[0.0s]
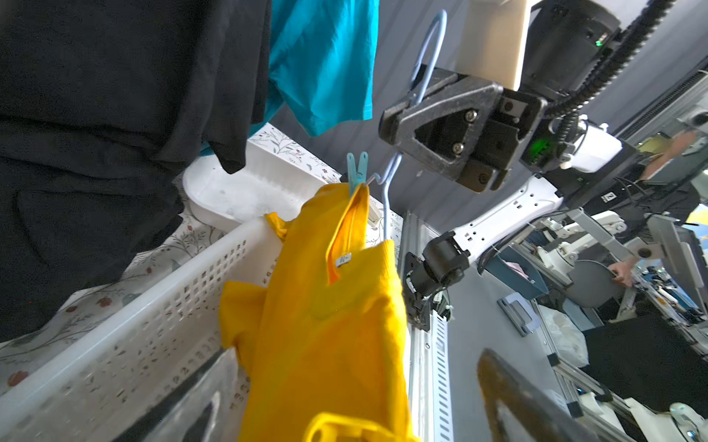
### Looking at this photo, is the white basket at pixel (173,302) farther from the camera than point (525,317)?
no

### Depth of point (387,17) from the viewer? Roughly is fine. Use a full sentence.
The estimated depth of point (387,17) from the camera is 0.60 m.

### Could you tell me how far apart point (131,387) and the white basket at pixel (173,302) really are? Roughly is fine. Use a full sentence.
Measured in 3D, the distance from point (131,387) to the white basket at pixel (173,302) is 0.08 m.

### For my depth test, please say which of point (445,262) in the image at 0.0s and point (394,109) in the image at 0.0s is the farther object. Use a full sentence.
Between point (445,262) in the image at 0.0s and point (394,109) in the image at 0.0s, the object deeper in the scene is point (445,262) in the image at 0.0s.

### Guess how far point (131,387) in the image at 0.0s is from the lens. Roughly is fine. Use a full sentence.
By my estimate, point (131,387) in the image at 0.0s is 0.23 m from the camera.

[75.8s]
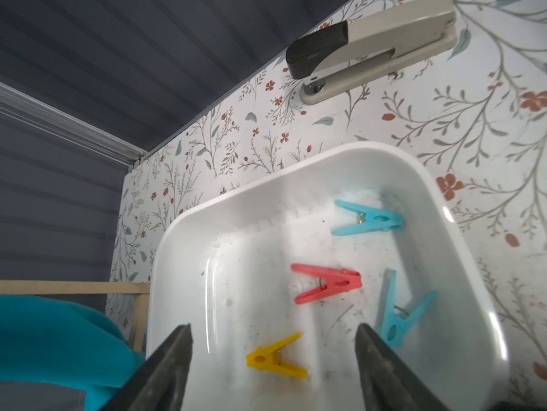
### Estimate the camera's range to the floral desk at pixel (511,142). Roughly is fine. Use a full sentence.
From the lens, the floral desk at pixel (511,142) is about 0.17 m away.

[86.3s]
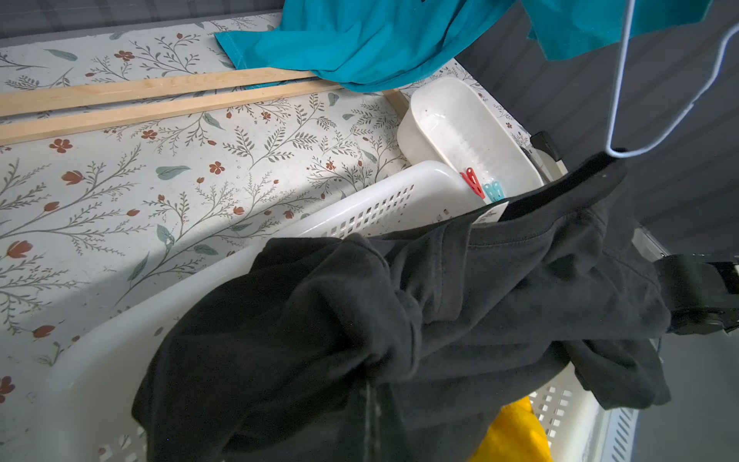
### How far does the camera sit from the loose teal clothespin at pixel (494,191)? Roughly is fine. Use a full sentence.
Measured from the camera, the loose teal clothespin at pixel (494,191) is 0.45 m away.

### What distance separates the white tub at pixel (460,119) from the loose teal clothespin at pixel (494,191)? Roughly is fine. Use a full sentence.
The distance of the white tub at pixel (460,119) from the loose teal clothespin at pixel (494,191) is about 0.13 m.

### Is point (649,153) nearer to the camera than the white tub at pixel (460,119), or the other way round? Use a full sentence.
Weighing the white tub at pixel (460,119) against point (649,153) for camera distance, the nearer is the white tub at pixel (460,119).

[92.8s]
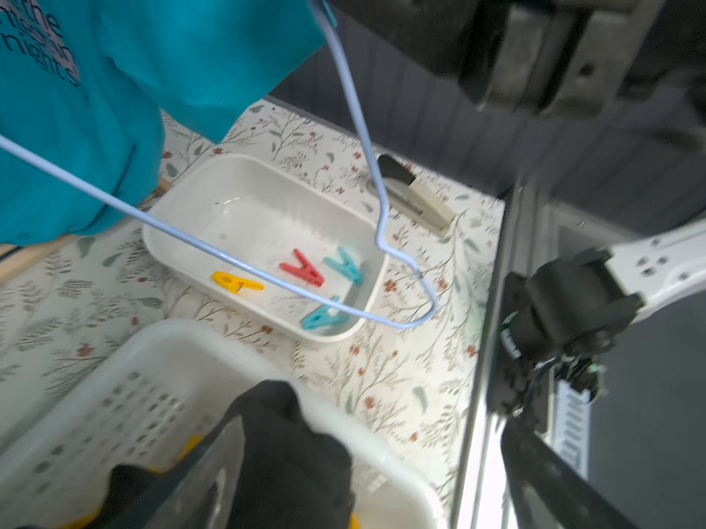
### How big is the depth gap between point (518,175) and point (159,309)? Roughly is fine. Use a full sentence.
Measured from the camera, point (518,175) sits behind point (159,309) by 0.19 m.

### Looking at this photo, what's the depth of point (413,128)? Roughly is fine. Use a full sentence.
The distance between the lens and point (413,128) is 0.57 m.

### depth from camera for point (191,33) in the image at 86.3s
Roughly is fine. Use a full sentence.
Point (191,33) in the image at 86.3s is at a depth of 0.39 m.

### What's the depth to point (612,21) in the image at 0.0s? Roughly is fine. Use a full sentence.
From where the picture was taken, point (612,21) in the image at 0.0s is about 0.18 m away.

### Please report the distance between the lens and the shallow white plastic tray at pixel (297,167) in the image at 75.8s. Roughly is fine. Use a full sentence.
The distance between the lens and the shallow white plastic tray at pixel (297,167) in the image at 75.8s is 0.18 m.

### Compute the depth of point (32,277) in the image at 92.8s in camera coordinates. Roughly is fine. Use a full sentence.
Looking through the camera, point (32,277) in the image at 92.8s is about 0.36 m away.

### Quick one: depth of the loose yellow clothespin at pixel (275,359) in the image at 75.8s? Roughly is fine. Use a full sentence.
The depth of the loose yellow clothespin at pixel (275,359) in the image at 75.8s is 0.20 m.

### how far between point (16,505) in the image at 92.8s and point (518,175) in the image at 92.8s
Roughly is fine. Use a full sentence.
A string stretched from point (16,505) in the image at 92.8s to point (518,175) in the image at 92.8s would measure 0.70 m.

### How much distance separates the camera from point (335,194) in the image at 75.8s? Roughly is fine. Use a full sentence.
The depth of point (335,194) in the image at 75.8s is 0.21 m.

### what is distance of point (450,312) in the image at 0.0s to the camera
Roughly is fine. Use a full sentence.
The depth of point (450,312) in the image at 0.0s is 0.59 m.

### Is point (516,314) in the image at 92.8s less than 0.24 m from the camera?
no

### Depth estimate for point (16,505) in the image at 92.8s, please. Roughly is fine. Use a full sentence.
The distance between the lens and point (16,505) in the image at 92.8s is 0.19 m.

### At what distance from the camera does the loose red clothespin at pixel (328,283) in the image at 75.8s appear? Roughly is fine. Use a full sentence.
The loose red clothespin at pixel (328,283) in the image at 75.8s lies at roughly 0.20 m from the camera.

